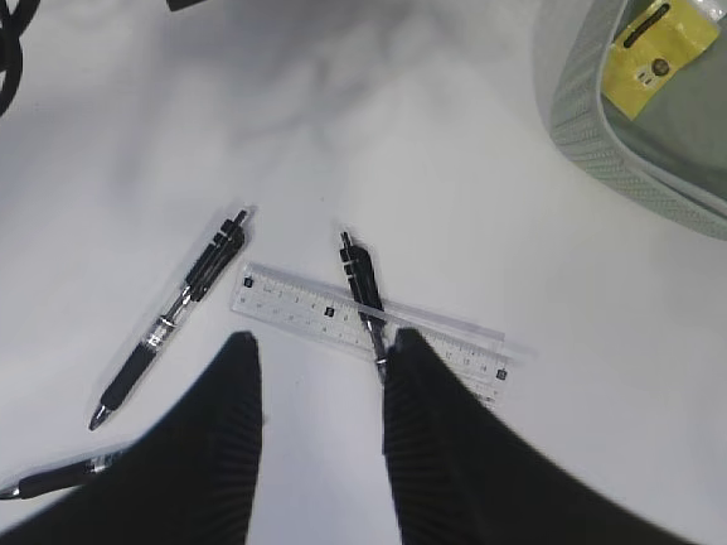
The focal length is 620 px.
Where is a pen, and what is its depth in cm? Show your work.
Pixel: (227, 242)
Edges: (91, 429), (246, 216)
Size in pixels = √((246 − 91)² + (429 − 216)²) = 263 px
Physical size ≈ 14.6 cm
Depth = focal length × physical size / size in pixels = 620 × 14.6 / 263 = 34.4 cm
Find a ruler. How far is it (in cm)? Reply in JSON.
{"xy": [314, 310], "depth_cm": 35.5}
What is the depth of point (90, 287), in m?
0.36
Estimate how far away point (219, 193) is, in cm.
35.9
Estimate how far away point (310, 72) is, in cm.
36.2
